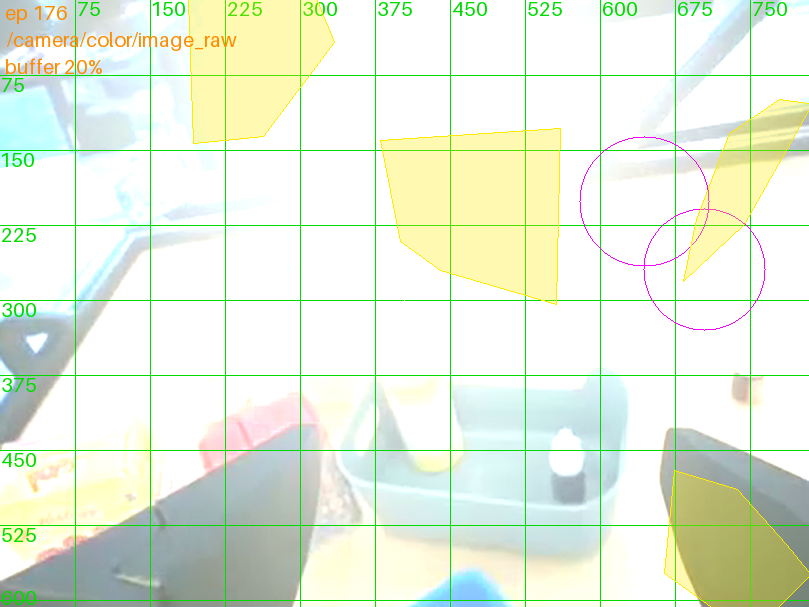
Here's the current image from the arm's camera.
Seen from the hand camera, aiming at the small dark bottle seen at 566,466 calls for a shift down.
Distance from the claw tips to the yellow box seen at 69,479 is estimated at 26.1 cm.
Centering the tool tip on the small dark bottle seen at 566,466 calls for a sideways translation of 6.5 cm right.
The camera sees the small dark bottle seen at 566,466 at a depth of 36.6 cm.
